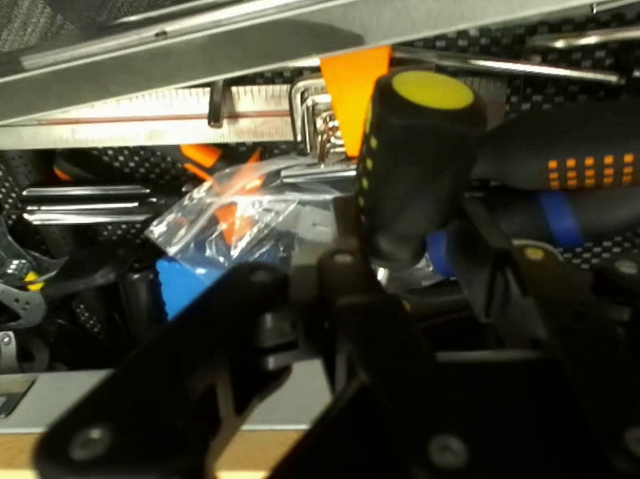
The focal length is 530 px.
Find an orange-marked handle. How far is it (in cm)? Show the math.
Position in the image: (611, 147)
Edge pixels: (593, 102), (605, 187)
Apparent span = sqrt((605 - 593)^2 + (187 - 102)^2) = 86 px
Actual span ≈ 3.4 cm
Depth = focal length * actual span / apparent span = 530 * 3.4 / 86 = 21.0 cm
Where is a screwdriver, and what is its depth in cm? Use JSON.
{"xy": [427, 132], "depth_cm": 13.4}
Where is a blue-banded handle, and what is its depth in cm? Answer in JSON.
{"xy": [560, 219], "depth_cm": 21.6}
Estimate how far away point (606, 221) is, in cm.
21.5
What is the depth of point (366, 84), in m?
0.21
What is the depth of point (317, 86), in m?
0.23
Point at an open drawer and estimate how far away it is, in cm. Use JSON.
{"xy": [155, 63], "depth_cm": 19.6}
